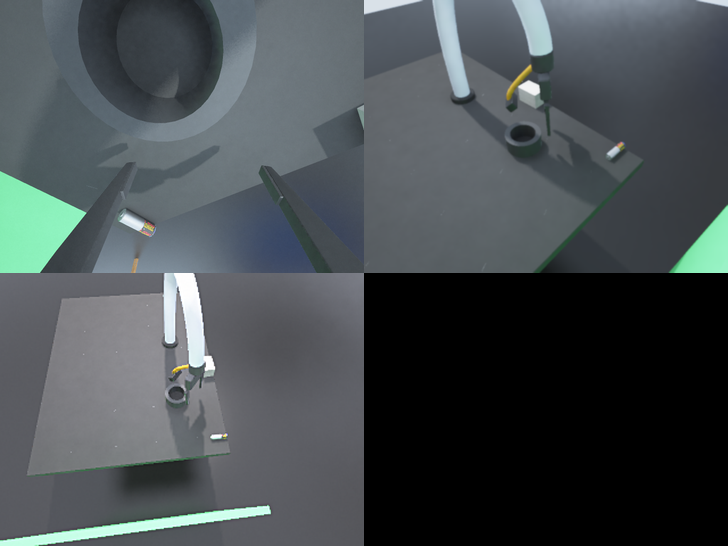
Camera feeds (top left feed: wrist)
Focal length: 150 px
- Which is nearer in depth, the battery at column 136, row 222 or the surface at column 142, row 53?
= surface at column 142, row 53
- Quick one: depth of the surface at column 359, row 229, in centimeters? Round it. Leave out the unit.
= 165
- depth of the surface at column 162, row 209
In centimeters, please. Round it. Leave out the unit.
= 26
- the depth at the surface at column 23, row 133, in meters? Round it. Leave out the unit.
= 0.18
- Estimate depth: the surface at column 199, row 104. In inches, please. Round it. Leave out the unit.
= 4
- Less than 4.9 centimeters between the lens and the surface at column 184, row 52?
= Nope.
